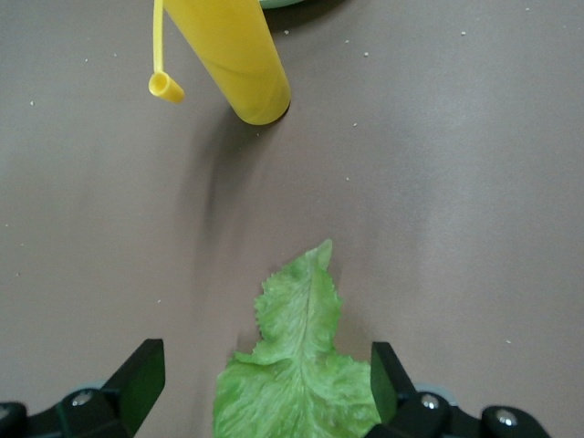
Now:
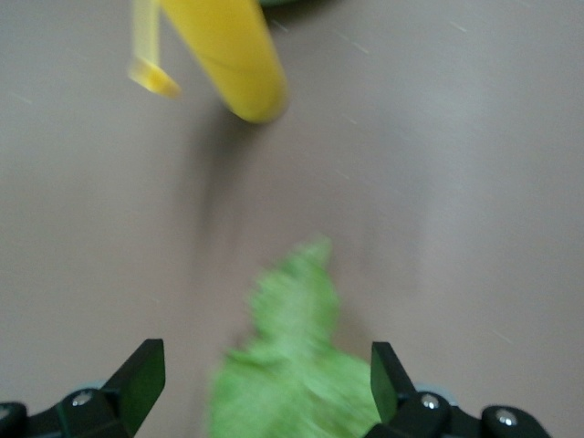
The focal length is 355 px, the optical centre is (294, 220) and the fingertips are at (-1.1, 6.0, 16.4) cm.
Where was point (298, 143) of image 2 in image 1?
[301, 146]
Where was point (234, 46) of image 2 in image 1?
[240, 54]
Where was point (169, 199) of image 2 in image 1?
[173, 201]
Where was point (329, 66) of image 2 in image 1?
[331, 69]
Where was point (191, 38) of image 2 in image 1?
[196, 44]
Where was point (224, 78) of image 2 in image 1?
[228, 82]
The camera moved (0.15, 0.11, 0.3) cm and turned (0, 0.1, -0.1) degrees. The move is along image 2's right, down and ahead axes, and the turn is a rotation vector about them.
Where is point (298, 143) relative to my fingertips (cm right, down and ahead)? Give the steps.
In image 1: (301, 146)
Lens distortion: small
Without the rotation = (301, 146) rotated by (0, -0.1, 0.1) degrees = (301, 146)
Disparity in x = 301 - 298 = 3 px, too small to triangulate
Depth ~ 26.5 cm
Right of the camera = (x - centre x) * depth / focal length = (298 - 294) * 26.5 / 355 = 0.3 cm
Down from the camera = (y - centre y) * depth / focal length = (143 - 220) * 26.5 / 355 = -5.7 cm
From the fingertips = (right, down, depth) - fingertips = (0.3, -5.7, 26.5) - (-1.1, 6.0, 16.4) = (1.4, -11.7, 10.1) cm
Between the fingers? no
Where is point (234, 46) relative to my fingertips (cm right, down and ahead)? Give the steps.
In image 1: (240, 54)
Lens distortion: small
Without the rotation = (240, 54) rotated by (0, -0.1, 0.1) degrees = (240, 54)
Disparity in y = 54 - 46 = 8 px, too small to triangulate
Depth ~ 19.1 cm
Right of the camera = (x - centre x) * depth / focal length = (234 - 294) * 19.1 / 355 = -3.2 cm
Down from the camera = (y - centre y) * depth / focal length = (46 - 220) * 19.1 / 355 = -9.4 cm
From the fingertips = (right, down, depth) - fingertips = (-3.2, -9.4, 19.1) - (-1.1, 6.0, 16.4) = (-2.1, -15.4, 2.7) cm
Between the fingers? no
